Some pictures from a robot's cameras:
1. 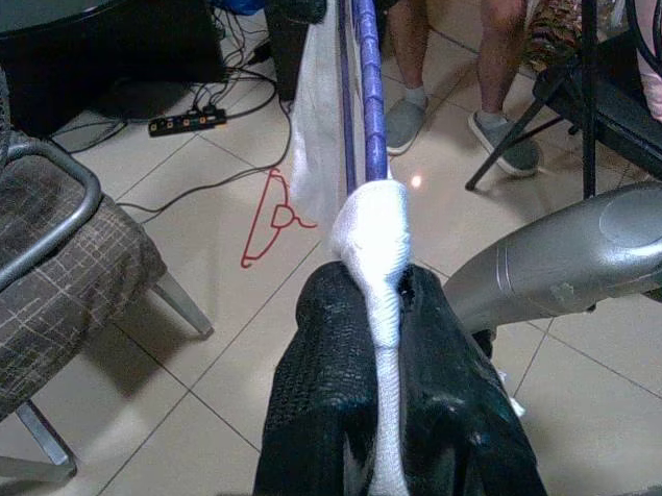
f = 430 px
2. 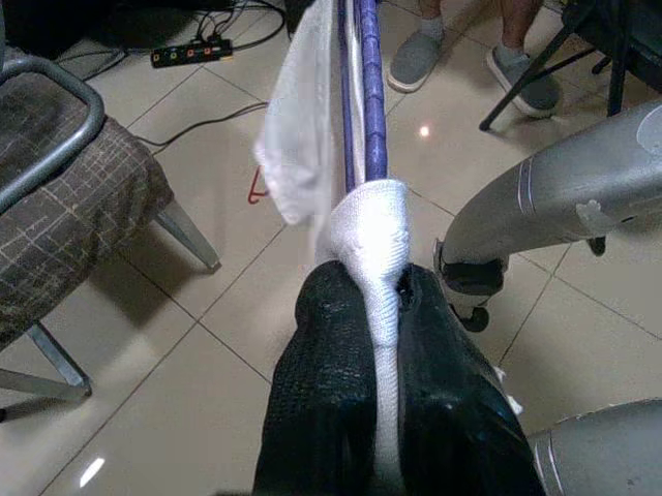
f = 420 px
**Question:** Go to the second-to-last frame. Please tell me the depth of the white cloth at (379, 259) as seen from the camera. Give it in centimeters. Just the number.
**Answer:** 7.1

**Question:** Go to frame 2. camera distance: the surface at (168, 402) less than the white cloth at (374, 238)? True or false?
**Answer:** False.

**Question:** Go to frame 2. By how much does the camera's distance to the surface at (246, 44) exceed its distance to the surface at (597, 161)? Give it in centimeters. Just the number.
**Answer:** 92.2

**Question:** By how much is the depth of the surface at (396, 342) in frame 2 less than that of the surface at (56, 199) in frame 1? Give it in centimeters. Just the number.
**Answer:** 56.9

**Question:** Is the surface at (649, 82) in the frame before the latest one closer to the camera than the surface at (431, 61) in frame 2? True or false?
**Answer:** True.

